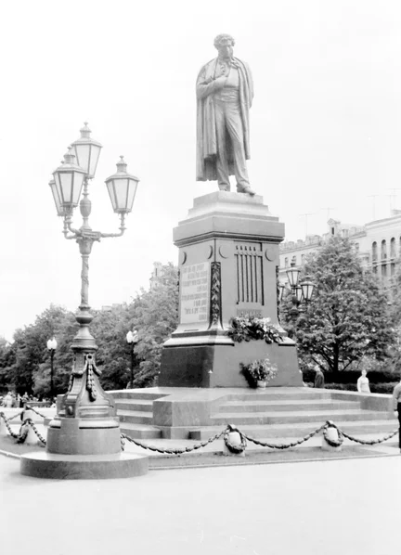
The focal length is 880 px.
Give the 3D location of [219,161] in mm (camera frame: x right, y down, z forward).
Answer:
(511, -3131, 23672)

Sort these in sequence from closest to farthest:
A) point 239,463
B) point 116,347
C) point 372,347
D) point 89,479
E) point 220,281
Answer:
point 89,479 → point 239,463 → point 220,281 → point 372,347 → point 116,347

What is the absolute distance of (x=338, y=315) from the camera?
53464 millimetres

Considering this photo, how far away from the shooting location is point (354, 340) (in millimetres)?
52589

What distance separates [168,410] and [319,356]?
37.9 meters

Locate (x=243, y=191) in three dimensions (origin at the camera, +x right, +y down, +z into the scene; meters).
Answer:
(1.14, -2.27, 23.33)

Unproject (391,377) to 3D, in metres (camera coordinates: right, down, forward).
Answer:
(11.80, 6.17, 54.46)

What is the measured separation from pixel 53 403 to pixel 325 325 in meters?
16.6

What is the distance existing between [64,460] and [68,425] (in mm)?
780

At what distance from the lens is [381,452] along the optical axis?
16217mm

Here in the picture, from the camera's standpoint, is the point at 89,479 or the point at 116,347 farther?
the point at 116,347

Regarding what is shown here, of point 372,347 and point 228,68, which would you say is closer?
point 228,68

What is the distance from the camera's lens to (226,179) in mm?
23625

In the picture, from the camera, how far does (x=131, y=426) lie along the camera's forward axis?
61.8 feet

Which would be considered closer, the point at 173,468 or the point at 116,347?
the point at 173,468

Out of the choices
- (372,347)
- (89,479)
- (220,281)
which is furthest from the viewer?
(372,347)

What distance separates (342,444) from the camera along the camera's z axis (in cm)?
1640

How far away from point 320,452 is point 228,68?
37.6 ft

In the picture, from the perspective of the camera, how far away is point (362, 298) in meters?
53.2

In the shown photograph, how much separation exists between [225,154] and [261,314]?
456 cm

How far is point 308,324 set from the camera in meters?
52.6

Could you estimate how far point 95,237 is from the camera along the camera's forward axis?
14.9 metres

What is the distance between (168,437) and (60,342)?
6204 cm
